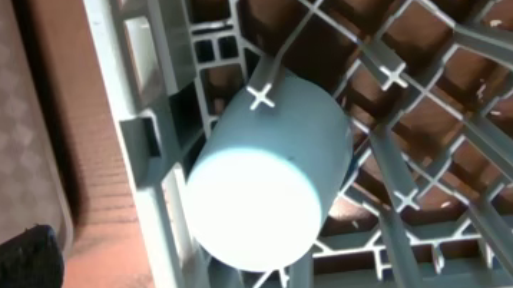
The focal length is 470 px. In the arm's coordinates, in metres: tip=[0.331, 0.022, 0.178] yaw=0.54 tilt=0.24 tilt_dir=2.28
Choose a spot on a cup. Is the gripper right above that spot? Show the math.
Cup: pixel (267, 175)
Going straight down, the gripper lands at: (291, 134)
Gap right in the picture ≈ -0.009 m
Gap up in the picture ≈ -0.012 m
Picture right, in the arm's axes = (cos(yaw), sin(yaw)) = (cos(0.54), sin(0.54)) = (0.858, 0.514)
Picture up, in the arm's axes = (-sin(yaw), cos(yaw)) = (-0.514, 0.858)
Move = gap right × picture right + gap up × picture up = -0.009 × (0.858, 0.514) + (-0.012) × (-0.514, 0.858) = (-0.002, -0.015) m
New position = tip + move = (0.331, 0.022) + (-0.002, -0.015) = (0.329, 0.007) m
Distance to move = √((-0.002)² + (-0.015)²) = 0.015 m
Lined up (within 0.02 m)? 0.015 < 0.02, so yes
